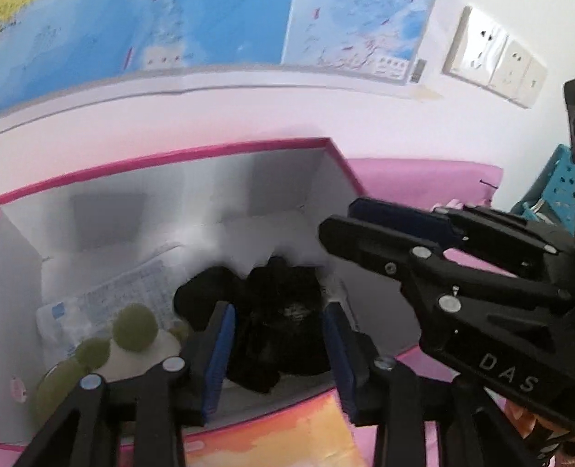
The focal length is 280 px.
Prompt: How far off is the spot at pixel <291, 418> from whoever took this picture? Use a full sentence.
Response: Along the camera's viewing axis, the spot at pixel <291, 418> is 141mm out.

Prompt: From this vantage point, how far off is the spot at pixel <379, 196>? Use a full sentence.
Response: From the viewpoint of this photo, the spot at pixel <379, 196> is 326mm away.

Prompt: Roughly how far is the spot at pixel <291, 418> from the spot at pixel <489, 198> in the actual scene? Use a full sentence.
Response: The distance from the spot at pixel <291, 418> to the spot at pixel <489, 198> is 511mm.

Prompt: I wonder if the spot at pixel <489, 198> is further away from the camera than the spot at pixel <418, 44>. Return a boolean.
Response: True

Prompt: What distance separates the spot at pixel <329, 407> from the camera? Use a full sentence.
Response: Looking through the camera, the spot at pixel <329, 407> is about 149mm away.

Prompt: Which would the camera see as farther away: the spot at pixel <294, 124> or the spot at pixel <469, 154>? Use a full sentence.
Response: As for the spot at pixel <294, 124> and the spot at pixel <469, 154>, the farther away is the spot at pixel <469, 154>.

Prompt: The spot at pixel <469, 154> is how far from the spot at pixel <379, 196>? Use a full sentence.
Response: The 3D distance between the spot at pixel <379, 196> and the spot at pixel <469, 154> comes to 195mm.

